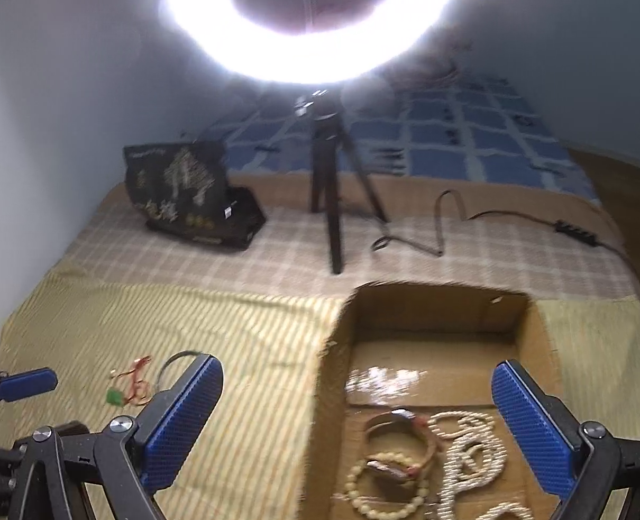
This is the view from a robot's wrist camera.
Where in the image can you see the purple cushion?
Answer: I can't see the purple cushion here.
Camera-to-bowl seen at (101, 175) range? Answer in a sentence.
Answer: I can't tell, because I don't see any bowl.
